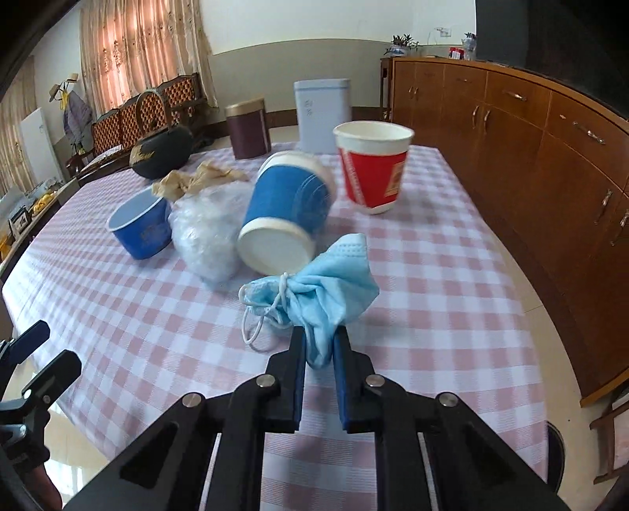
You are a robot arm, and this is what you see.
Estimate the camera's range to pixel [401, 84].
Roughly 1370 millimeters.

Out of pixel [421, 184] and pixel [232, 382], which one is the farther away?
Pixel [421, 184].

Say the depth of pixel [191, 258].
Roughly 161 millimeters.

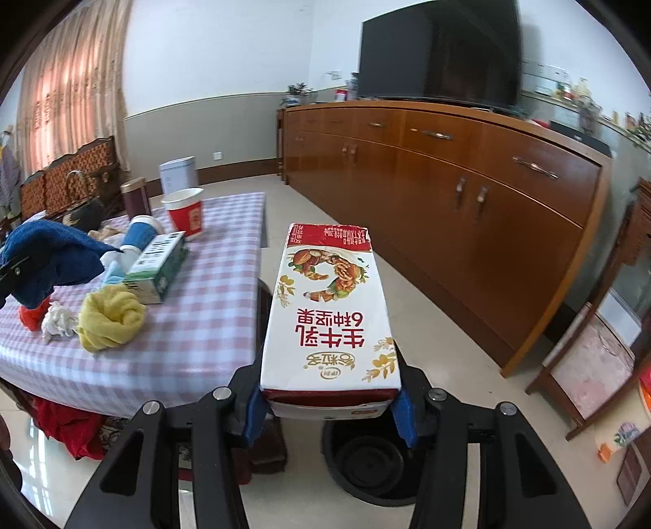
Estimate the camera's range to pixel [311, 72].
Roughly 2013 millimeters.

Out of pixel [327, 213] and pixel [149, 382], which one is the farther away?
Pixel [327, 213].

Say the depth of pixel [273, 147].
Roughly 2442 millimeters.

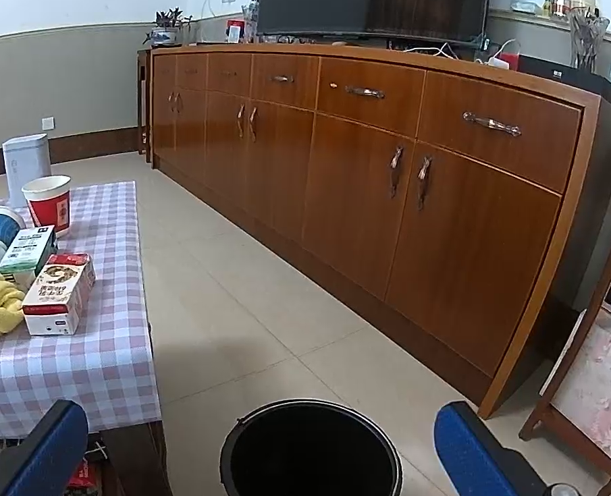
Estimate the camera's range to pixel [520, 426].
Roughly 867 millimeters.

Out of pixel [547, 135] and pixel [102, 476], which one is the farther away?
Pixel [547, 135].

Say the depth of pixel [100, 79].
Roughly 2436 millimeters.

